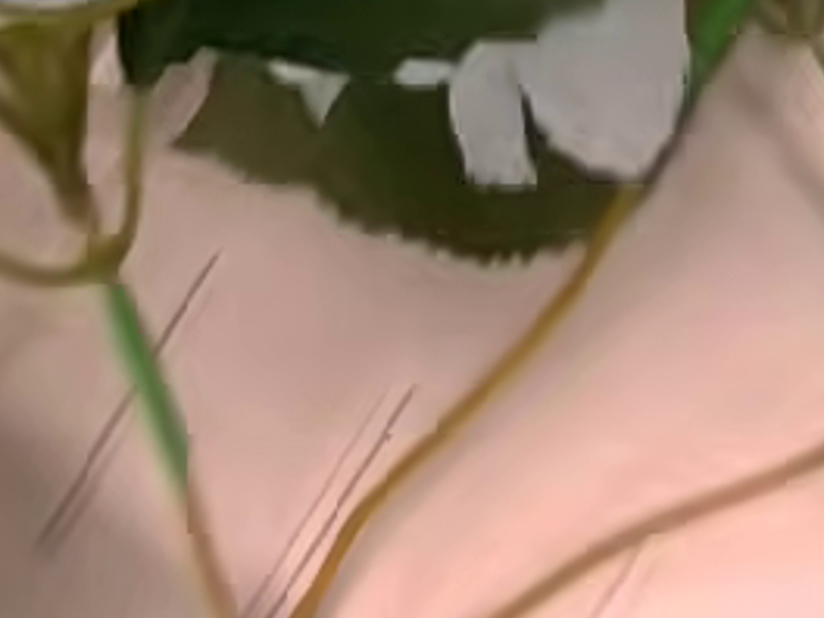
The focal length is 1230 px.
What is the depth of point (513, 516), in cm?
24.6
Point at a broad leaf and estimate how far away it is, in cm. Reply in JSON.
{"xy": [372, 154], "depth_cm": 25.3}
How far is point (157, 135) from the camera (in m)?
0.256
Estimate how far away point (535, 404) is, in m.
0.247
